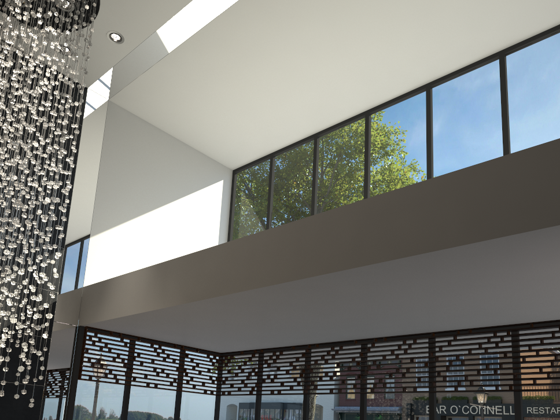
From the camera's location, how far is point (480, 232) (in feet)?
9.76

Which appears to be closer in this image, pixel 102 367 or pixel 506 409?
pixel 506 409

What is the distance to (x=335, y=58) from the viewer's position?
6381mm

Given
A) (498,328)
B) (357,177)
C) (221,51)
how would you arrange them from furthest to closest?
(357,177) > (221,51) > (498,328)

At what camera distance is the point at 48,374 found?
552 cm

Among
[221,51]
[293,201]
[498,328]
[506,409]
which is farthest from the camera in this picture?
[293,201]

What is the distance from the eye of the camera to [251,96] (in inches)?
279

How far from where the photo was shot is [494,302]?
4.09 metres

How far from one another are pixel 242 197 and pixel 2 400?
4.68m

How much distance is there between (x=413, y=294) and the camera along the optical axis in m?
4.01

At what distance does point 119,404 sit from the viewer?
6.03 meters

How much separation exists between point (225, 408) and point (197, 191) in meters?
3.39

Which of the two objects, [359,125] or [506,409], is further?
[359,125]

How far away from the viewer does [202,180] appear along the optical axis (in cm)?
822

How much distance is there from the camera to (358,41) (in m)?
6.14

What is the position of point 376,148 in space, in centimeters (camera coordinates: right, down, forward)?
(126, -77, 687)

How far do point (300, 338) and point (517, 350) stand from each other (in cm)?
247

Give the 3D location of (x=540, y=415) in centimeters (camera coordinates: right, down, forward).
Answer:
(243, 186, 433)

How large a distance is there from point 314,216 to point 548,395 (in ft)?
9.15

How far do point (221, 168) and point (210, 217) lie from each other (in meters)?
0.92

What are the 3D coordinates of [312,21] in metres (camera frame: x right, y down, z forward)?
(0.34, -1.94, 5.92)

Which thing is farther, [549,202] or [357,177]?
[357,177]

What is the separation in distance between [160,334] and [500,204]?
15.0 feet
